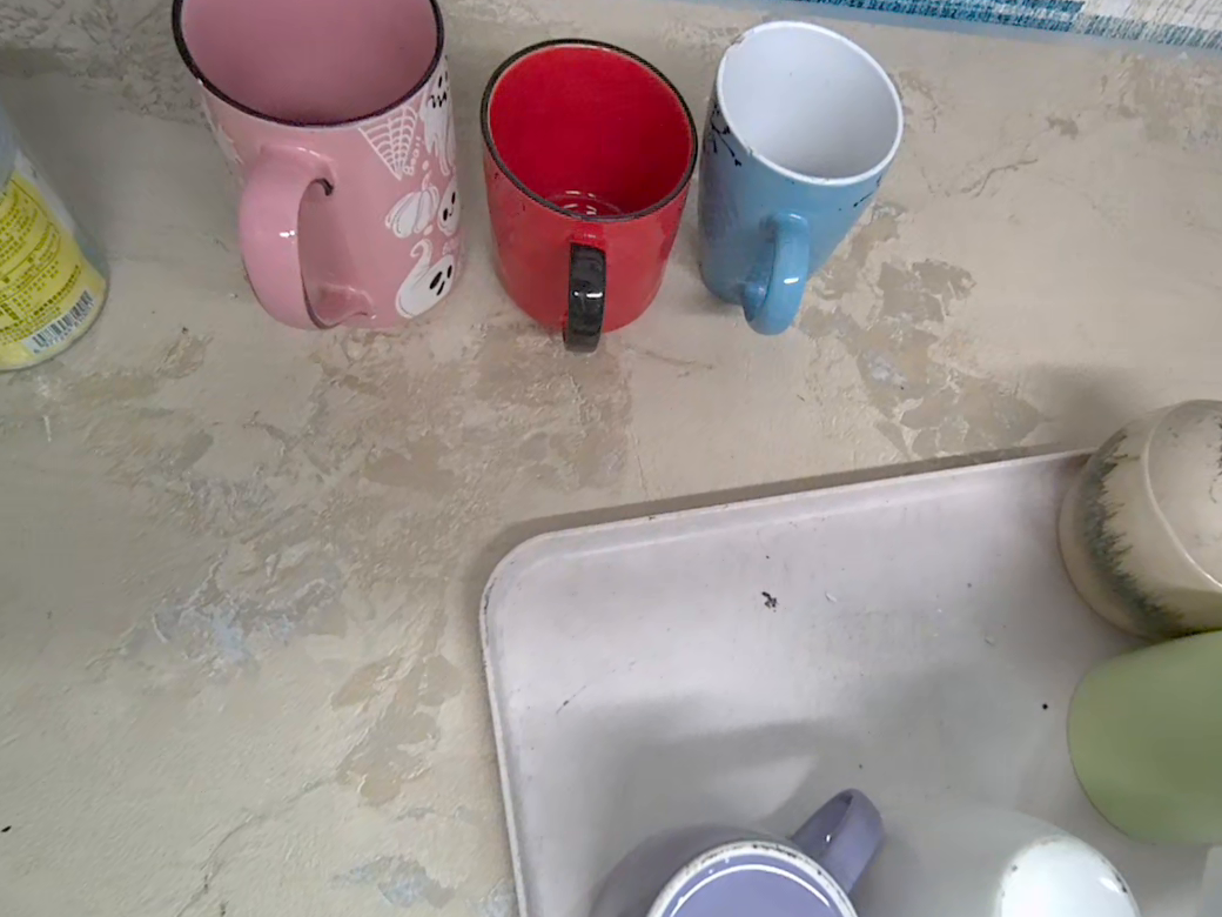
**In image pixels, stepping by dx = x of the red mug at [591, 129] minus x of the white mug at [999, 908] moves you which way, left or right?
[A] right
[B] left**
B

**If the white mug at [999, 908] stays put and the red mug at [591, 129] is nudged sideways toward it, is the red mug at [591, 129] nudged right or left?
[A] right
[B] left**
A

